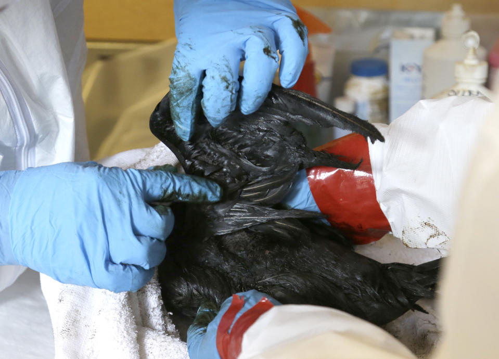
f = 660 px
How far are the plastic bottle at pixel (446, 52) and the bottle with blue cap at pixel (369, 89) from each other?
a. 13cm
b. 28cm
a.
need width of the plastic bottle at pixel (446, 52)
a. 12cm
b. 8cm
b.
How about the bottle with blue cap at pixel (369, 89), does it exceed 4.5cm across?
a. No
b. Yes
b.
